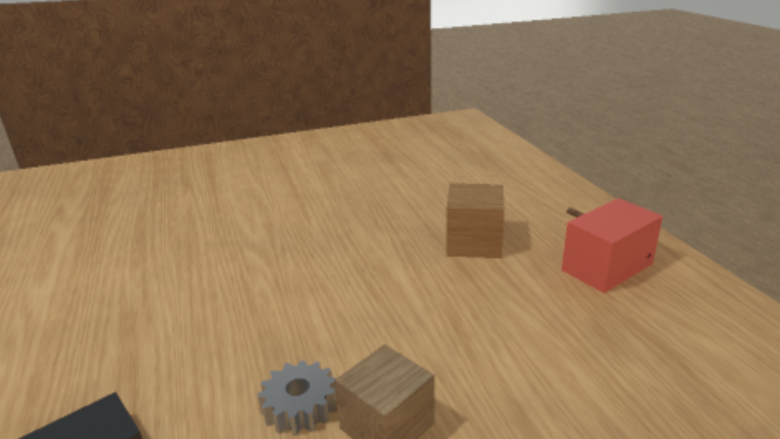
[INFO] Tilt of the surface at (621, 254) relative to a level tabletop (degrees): 90
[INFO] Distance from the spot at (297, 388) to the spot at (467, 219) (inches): 7.1
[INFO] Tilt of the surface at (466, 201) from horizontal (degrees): 2
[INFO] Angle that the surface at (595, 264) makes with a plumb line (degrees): 0
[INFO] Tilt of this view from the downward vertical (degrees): 61
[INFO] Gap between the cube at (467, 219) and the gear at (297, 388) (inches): 6.1
